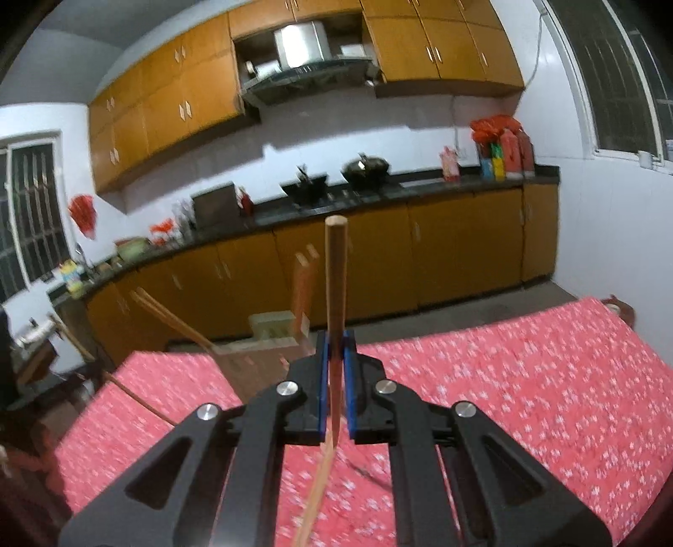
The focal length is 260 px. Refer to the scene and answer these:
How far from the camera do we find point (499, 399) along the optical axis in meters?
0.28

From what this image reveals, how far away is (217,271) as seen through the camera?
1.49 meters

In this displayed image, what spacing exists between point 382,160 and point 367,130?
416mm

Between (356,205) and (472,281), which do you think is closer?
(356,205)

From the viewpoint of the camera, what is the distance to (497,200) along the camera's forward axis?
4.213 feet

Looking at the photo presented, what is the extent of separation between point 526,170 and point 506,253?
2.231 ft

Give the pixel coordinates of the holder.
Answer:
[269,336]

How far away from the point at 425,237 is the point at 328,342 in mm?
1400

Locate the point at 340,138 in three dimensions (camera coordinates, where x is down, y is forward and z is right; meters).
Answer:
(-0.991, 1.704, 0.040)

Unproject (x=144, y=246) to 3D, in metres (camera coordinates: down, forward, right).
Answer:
(-0.250, 1.829, -1.694)

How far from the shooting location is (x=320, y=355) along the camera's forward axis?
99 millimetres

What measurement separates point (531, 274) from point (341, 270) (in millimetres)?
1936

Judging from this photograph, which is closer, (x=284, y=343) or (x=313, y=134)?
(x=284, y=343)

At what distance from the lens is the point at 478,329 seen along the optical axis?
1.428 ft

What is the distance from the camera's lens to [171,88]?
1206 mm

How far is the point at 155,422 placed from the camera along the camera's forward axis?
1.075 feet

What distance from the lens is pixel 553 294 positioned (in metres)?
1.34

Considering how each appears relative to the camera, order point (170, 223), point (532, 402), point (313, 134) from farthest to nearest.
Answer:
1. point (170, 223)
2. point (313, 134)
3. point (532, 402)
